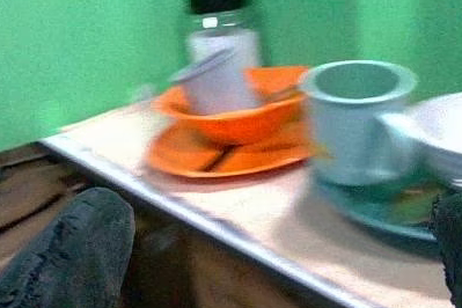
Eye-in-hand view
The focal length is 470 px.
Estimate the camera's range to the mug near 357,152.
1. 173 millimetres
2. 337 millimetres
2
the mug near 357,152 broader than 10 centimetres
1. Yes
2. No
2
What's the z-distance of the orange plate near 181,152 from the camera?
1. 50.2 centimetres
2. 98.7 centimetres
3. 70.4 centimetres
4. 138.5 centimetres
1
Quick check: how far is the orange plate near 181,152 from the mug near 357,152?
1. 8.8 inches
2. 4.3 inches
1
